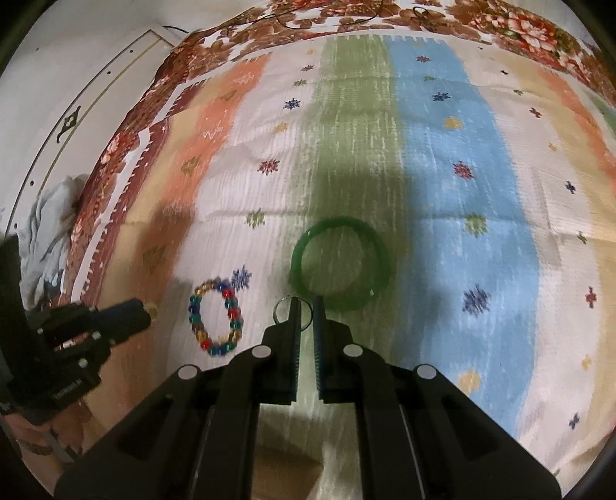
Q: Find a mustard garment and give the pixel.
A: not visible
